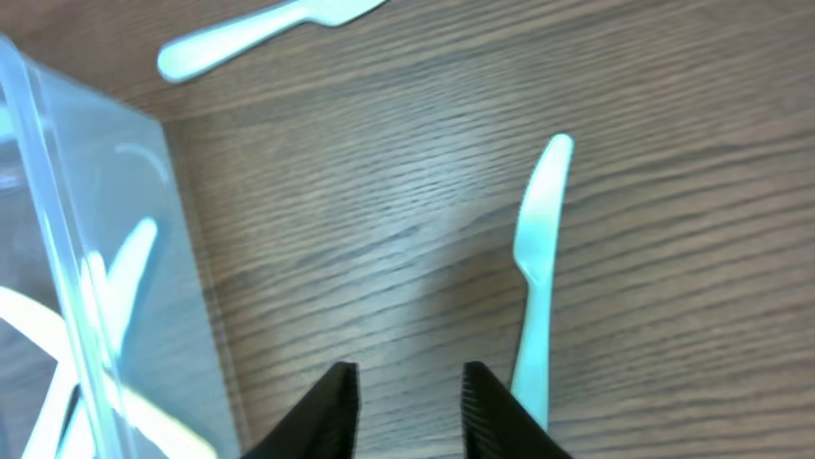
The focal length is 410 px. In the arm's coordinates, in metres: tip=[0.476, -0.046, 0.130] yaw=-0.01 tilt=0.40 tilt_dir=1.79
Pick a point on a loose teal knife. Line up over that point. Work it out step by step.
Loose teal knife: pixel (538, 255)
Where the gripper would land: (428, 281)
Offset right in the image ≈ 0.060 m
Offset up in the image ≈ 0.017 m
Image right, in the arm's axes = (cos(yaw), sin(yaw)) = (cos(-0.01), sin(-0.01)) = (1.000, -0.010)
Image up, in the arm's axes = (-sin(yaw), cos(yaw)) = (0.010, 1.000)
Move = offset right × image right + offset up × image up = 0.060 × (1.000, -0.010) + 0.017 × (0.010, 1.000) = (0.060, 0.016) m
New position = tip + move = (0.476, -0.046) + (0.060, 0.016) = (0.536, -0.030) m
Distance to move = √(0.060² + 0.016²) = 0.062 m
Lined up to begin with (within 0.02 m)? 0.062 ≥ 0.02, so no
